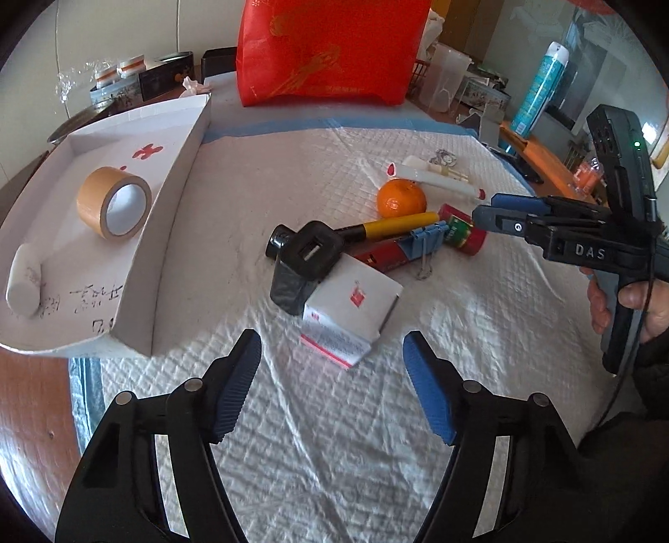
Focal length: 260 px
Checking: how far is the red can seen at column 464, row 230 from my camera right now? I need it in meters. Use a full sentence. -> The distance from the camera to the red can seen at column 464, row 230 is 0.180 m.
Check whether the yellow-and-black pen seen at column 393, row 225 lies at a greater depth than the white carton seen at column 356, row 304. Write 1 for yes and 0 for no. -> 1
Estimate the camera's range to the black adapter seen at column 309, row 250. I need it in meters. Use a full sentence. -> The estimated depth of the black adapter seen at column 309, row 250 from the camera is 0.114 m.
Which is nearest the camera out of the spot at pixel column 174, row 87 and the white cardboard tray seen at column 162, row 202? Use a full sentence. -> Measured from the camera, the closer of the spot at pixel column 174, row 87 and the white cardboard tray seen at column 162, row 202 is the white cardboard tray seen at column 162, row 202.
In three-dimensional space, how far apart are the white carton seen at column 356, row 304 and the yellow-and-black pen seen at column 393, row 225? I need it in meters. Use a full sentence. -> The real-world distance between the white carton seen at column 356, row 304 and the yellow-and-black pen seen at column 393, row 225 is approximately 0.081 m.
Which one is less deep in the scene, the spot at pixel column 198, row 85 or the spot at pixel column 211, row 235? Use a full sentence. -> Between the spot at pixel column 198, row 85 and the spot at pixel column 211, row 235, the lens is nearest to the spot at pixel column 211, row 235.
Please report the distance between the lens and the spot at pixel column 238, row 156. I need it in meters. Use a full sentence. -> The spot at pixel column 238, row 156 is at a depth of 0.226 m.
